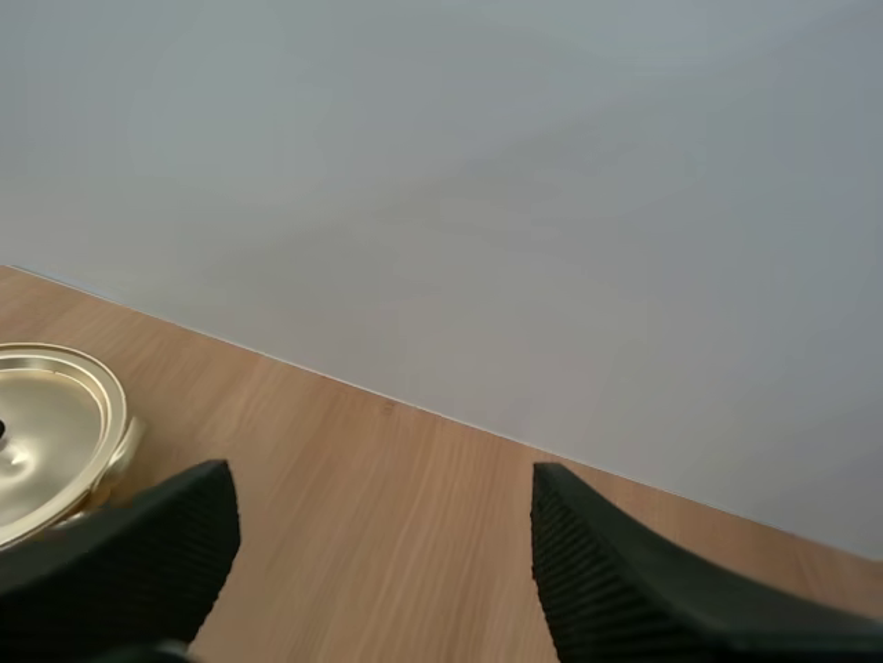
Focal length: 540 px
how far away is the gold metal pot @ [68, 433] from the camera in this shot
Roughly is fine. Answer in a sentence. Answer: The distance between the camera and the gold metal pot @ [68, 433] comes out to 36 centimetres.
